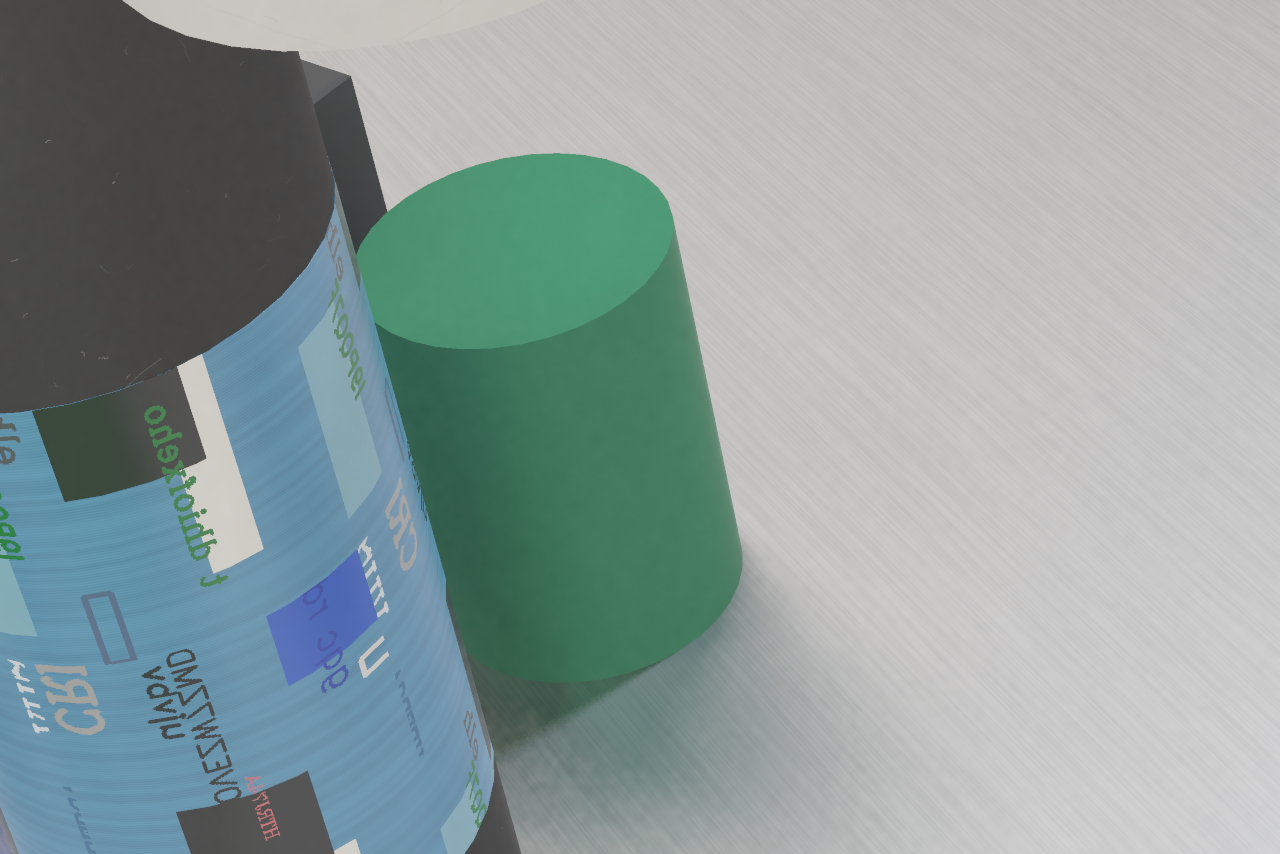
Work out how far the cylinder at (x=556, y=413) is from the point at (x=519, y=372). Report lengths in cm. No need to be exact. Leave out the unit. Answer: 1
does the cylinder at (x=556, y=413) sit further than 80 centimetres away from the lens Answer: No.
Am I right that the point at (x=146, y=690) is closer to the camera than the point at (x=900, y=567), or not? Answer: Yes.
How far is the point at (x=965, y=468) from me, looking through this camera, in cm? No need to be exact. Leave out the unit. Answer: 66
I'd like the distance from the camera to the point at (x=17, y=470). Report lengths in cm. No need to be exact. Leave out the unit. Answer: 47
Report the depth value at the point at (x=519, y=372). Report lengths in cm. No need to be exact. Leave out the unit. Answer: 59
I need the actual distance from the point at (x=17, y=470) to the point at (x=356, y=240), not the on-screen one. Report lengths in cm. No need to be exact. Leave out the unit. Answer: 17
